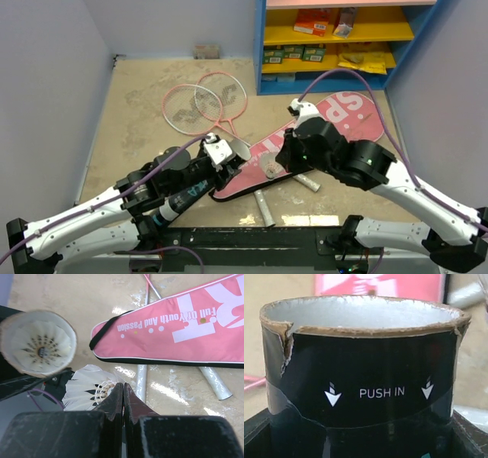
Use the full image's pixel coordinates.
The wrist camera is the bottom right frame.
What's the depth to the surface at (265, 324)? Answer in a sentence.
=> In this image, the depth of the surface at (265, 324) is roughly 0.089 m.
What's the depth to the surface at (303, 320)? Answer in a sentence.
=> In this image, the depth of the surface at (303, 320) is roughly 0.118 m.
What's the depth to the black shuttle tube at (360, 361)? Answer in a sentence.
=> In this image, the depth of the black shuttle tube at (360, 361) is roughly 0.079 m.
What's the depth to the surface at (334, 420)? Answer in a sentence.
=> In this image, the depth of the surface at (334, 420) is roughly 0.085 m.
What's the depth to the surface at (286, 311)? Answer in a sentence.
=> In this image, the depth of the surface at (286, 311) is roughly 0.114 m.
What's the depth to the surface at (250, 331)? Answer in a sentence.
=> In this image, the depth of the surface at (250, 331) is roughly 0.450 m.
